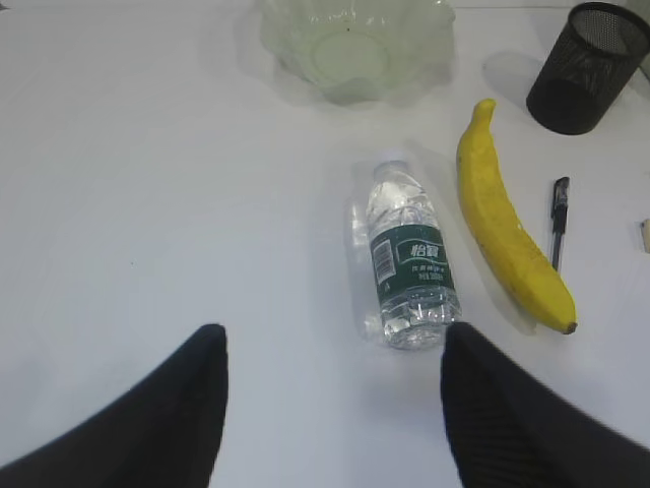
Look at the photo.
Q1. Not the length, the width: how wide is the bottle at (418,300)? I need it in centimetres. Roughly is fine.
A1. Maybe 6 cm.

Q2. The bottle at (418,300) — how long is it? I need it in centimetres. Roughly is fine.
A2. around 16 cm

